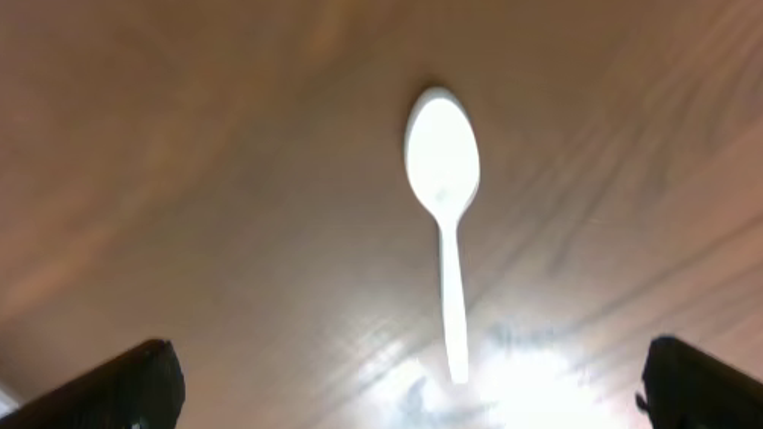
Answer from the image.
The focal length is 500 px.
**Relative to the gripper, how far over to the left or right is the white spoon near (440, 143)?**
Right by 1.9 cm

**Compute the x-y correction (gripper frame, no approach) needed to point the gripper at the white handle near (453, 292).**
Right by 2.9 cm, down by 10.0 cm

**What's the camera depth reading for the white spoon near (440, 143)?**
26.9 cm

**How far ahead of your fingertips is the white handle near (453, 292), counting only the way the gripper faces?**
16.8 cm

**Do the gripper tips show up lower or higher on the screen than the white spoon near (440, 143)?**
Lower

